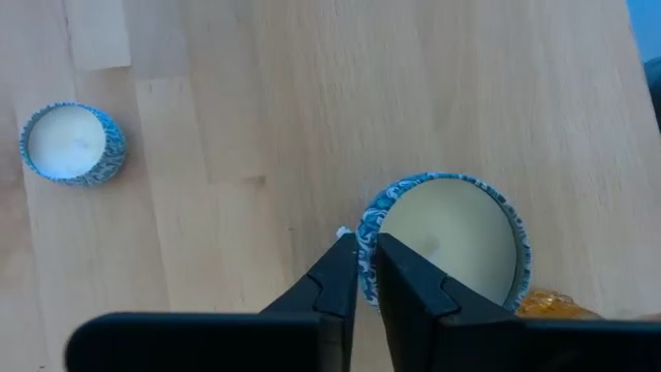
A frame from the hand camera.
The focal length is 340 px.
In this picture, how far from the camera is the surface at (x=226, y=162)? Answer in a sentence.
It's 287 mm away.
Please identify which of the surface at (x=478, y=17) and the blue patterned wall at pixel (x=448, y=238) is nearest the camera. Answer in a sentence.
The blue patterned wall at pixel (x=448, y=238) is the nearer one.
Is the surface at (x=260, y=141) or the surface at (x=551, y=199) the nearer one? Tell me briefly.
Looks like the surface at (x=551, y=199).
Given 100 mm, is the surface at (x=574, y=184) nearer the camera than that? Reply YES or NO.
NO
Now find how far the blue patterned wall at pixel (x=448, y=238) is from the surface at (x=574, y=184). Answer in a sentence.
I get 84 mm.
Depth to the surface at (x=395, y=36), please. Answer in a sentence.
It's roughly 159 mm from the lens.
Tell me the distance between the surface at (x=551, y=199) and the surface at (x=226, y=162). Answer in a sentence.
They're about 236 mm apart.
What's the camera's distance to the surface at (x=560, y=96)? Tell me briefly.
Around 167 mm.
